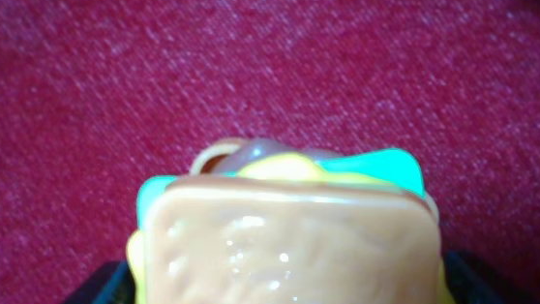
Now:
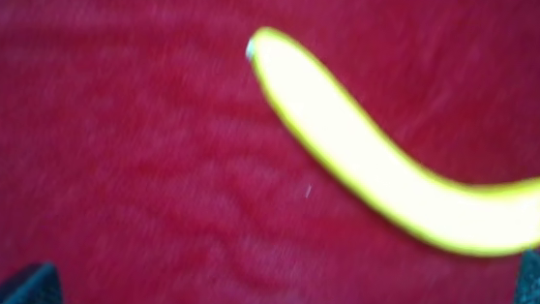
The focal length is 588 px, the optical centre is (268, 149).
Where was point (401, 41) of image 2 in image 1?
out of view
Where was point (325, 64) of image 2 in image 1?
out of view
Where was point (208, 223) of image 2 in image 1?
out of view
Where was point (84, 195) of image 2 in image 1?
out of view
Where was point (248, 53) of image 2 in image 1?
out of view
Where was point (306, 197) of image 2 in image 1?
out of view
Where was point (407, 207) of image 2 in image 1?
out of view
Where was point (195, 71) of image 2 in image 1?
out of view
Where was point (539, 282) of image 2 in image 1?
on the gripper
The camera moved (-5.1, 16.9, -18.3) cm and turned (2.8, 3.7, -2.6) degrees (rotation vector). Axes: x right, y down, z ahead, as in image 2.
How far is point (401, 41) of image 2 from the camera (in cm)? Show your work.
Same point in image 1: out of view, so can't triangulate
Depth by eye ≈ 31.8 cm
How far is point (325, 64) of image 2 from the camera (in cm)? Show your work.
Same point in image 1: out of view, so can't triangulate
Depth by eye ≈ 32.1 cm
